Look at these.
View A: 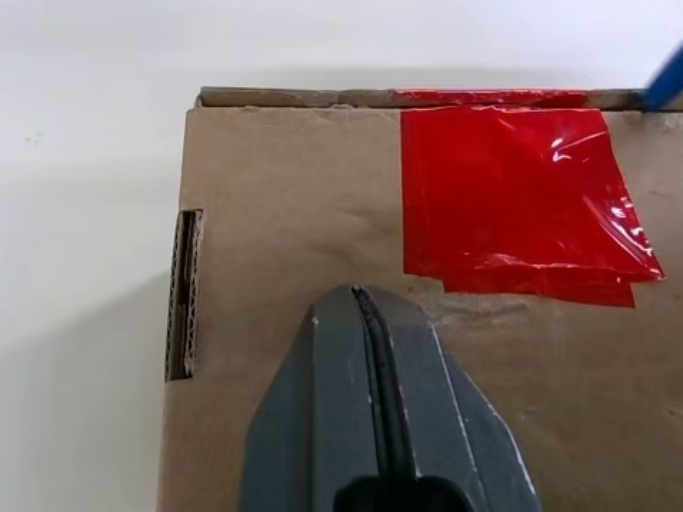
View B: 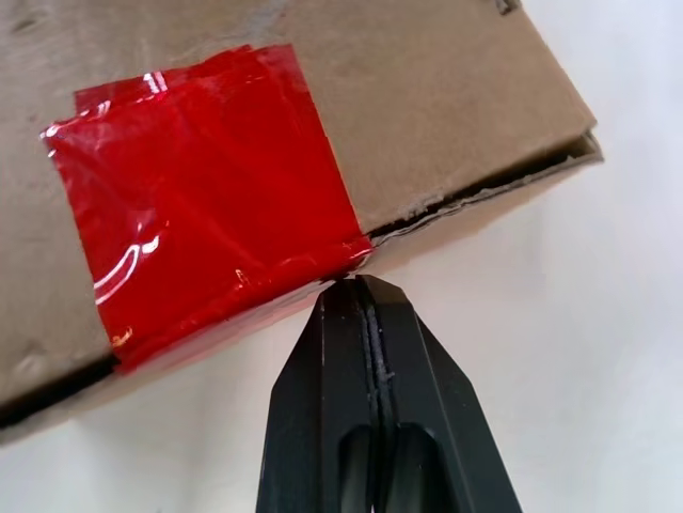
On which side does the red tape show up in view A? right
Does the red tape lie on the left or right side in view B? left
